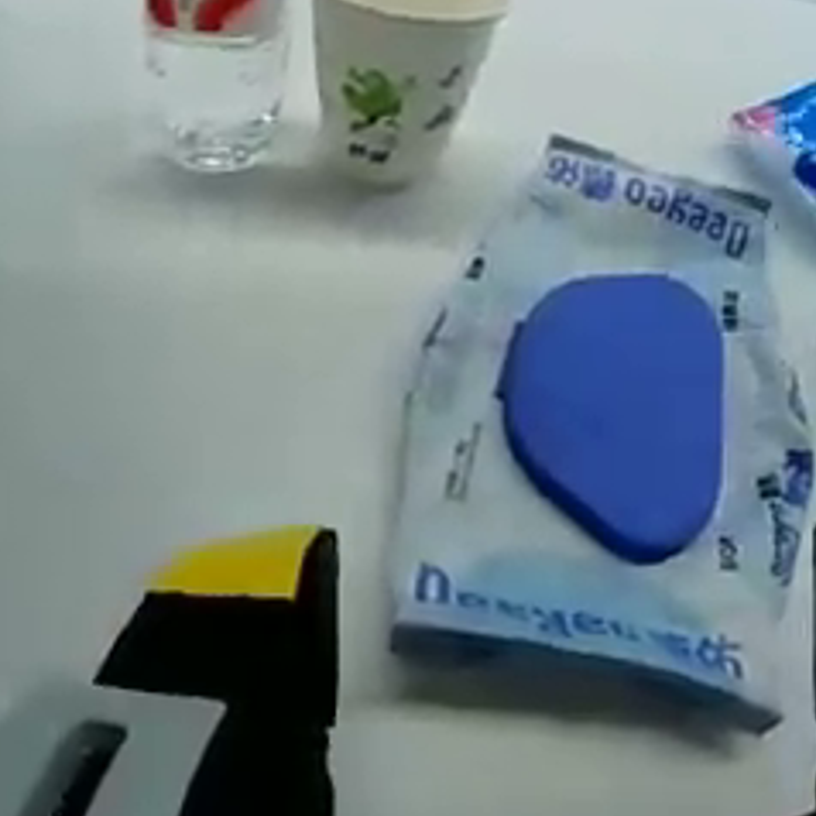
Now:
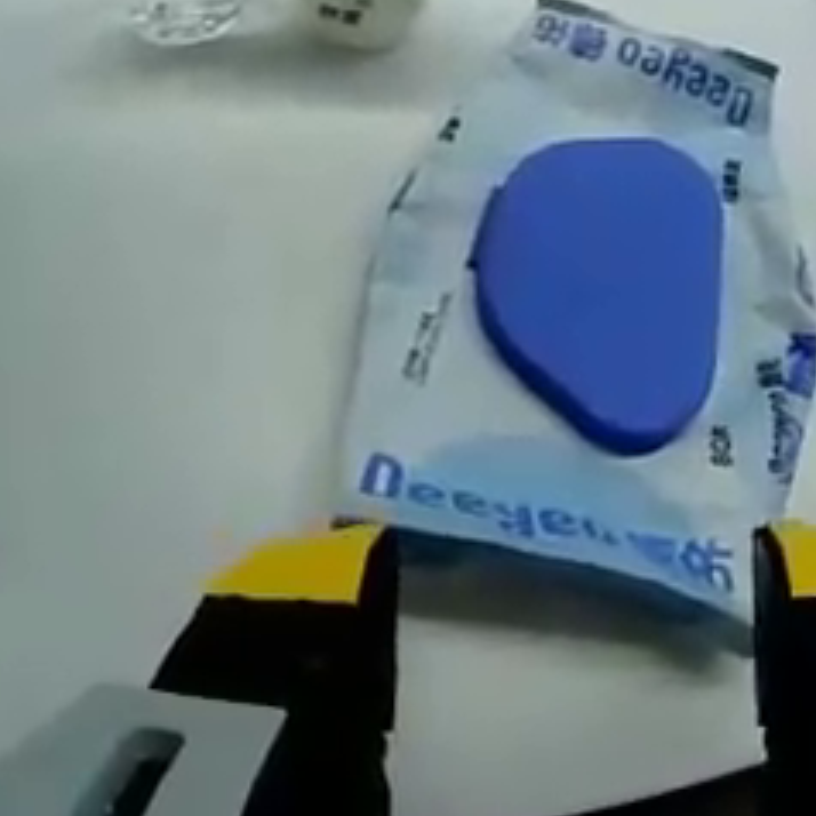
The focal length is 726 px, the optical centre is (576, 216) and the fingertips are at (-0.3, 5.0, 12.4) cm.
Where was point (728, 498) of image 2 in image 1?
[736, 599]
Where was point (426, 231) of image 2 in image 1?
[458, 365]
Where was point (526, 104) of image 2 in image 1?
[544, 243]
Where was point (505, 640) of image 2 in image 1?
[535, 726]
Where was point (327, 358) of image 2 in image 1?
[372, 480]
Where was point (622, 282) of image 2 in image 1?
[636, 409]
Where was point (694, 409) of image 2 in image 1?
[703, 521]
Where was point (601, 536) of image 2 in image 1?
[626, 634]
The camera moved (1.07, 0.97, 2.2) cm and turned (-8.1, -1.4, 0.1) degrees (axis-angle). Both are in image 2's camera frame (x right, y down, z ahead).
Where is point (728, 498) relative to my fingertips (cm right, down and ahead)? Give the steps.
Match in image 1: (736, 599)
Lens distortion: too large to triangulate
Estimated depth ≈ 17.3 cm
Right of the camera ≈ 3.9 cm
Down from the camera ≈ 7.2 cm
From the fingertips = (right, down, depth) - fingertips = (3.9, 7.2, 17.3) - (-0.3, 5.0, 12.4) = (4.2, 2.2, 4.9) cm
Between the fingers? no
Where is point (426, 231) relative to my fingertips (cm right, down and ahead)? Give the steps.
Match in image 1: (458, 365)
Lens distortion: small
With the camera's turn undone = (458, 365) rotated by (8.1, 1.4, -0.1) degrees = (478, 260)
Disparity in x = 478 - 426 = 52 px
Pixels from centre = 478 - 576 = -98 px
Depth = (focal length × move right - pixels from centre × move ahead) / disparity = (726 × 1.07 - (-98) × 2.2) / 52 = (776.82 - (-215.6)) / 52 = 992.42 / 52 = 19.1 cm
Right of the camera = (x - centre x) × depth / focal length = (426 - 576) × 19.1 / 726 = -3.9 cm
Down from the camera = (y - centre y) × depth / focal length = (231 - 216) × 19.1 / 726 = 0.4 cm
From the fingertips = (right, down, depth) - fingertips = (-3.9, 0.4, 19.1) - (-0.3, 5.0, 12.4) = (-3.6, -4.6, 6.7) cm
Between the fingers? no
